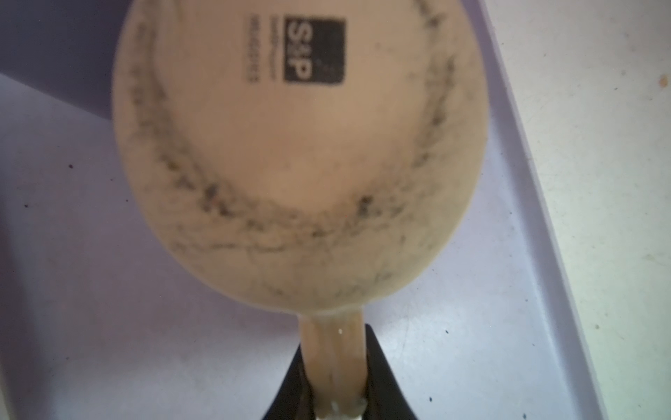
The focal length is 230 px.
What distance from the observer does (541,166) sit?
13.3 cm

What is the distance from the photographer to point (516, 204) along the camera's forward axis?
128 mm

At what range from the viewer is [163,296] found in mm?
120

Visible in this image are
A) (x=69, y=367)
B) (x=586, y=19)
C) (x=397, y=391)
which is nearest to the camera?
(x=397, y=391)

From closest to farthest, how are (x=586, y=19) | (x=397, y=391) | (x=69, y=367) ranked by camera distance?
(x=397, y=391)
(x=69, y=367)
(x=586, y=19)

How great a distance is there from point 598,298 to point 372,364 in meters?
0.152

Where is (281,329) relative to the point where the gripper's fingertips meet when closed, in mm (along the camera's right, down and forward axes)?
(-29, 10, 30)

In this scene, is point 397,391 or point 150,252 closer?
point 397,391

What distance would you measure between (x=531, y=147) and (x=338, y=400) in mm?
153

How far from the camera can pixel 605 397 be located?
132 mm

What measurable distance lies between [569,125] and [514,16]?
0.067 m

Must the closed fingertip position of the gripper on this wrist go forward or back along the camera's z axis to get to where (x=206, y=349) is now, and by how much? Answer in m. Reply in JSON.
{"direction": "forward", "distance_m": 0.027}

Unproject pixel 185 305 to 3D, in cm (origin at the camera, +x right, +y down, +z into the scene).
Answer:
(-7.9, 4.7, 12.1)

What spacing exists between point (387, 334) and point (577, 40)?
0.630ft

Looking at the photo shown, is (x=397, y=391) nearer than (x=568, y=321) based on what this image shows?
Yes

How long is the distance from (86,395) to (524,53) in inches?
11.33

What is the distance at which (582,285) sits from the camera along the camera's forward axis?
0.133m

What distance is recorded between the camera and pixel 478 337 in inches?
5.00

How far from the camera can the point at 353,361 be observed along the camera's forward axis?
65mm

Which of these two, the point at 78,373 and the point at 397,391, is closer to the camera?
the point at 397,391

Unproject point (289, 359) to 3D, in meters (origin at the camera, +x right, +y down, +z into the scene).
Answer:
(-0.026, 0.076, 0.124)

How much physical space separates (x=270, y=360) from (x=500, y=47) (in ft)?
0.675

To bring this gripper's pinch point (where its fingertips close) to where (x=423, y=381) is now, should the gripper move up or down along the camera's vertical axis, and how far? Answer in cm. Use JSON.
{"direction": "down", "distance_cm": 3.7}

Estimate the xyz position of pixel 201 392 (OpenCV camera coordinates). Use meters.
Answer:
(-0.070, 0.089, 0.120)

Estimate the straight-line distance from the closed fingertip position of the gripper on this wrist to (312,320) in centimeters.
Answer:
4.2

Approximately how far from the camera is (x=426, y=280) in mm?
127

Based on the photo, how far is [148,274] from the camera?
0.392 ft
